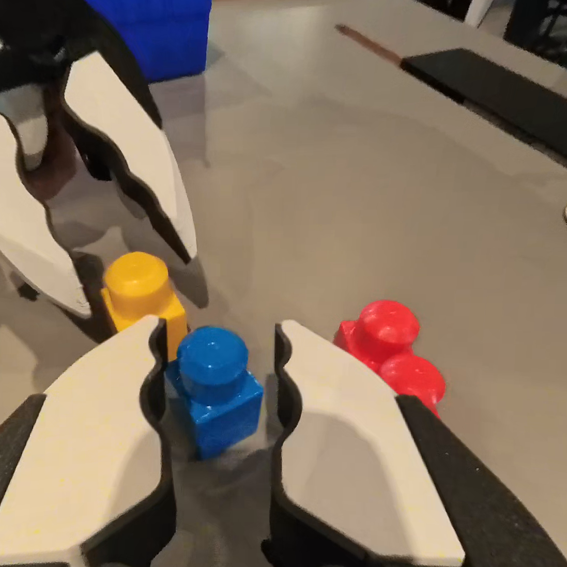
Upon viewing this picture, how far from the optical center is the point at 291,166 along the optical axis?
14.28 inches

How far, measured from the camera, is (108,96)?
0.181 metres

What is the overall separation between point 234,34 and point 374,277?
1.423 ft

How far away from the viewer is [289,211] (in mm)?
317

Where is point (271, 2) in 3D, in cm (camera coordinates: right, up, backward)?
(-2.8, 38.7, -67.4)

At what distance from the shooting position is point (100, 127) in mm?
175

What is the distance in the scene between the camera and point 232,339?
15.3 cm

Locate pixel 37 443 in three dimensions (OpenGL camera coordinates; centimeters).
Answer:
(-4.7, -3.0, -6.9)

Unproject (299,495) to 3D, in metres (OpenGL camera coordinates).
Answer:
(0.002, -0.036, -0.066)

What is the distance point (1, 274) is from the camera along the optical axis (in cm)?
23.7

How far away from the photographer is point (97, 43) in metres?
0.186

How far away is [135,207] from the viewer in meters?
0.291

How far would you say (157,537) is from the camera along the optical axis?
0.063 metres
